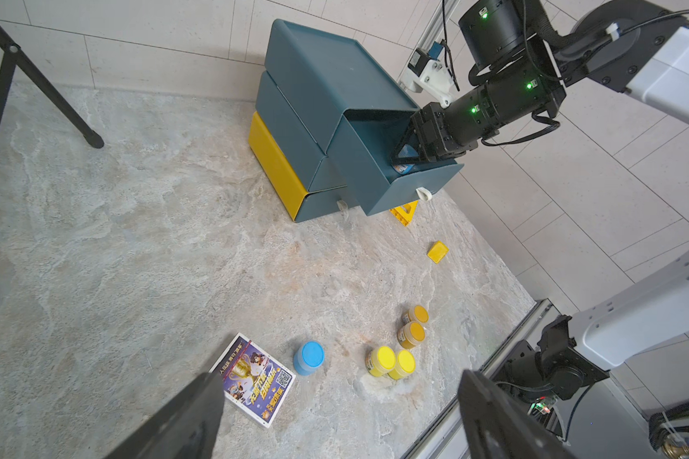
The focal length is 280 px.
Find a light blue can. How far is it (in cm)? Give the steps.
Location: (308, 358)
Edge pixels: (296, 370), (321, 345)
Size in pixels = √((321 - 296)² + (370 - 345)²) = 35 px
Actual size ≈ 4.1 cm
Distance from the camera = focal length × actual size / size in pixels = 280 × 4.1 / 35 = 32.8 cm
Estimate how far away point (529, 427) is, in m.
0.067
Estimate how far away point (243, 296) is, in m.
0.372
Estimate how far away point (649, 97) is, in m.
0.256
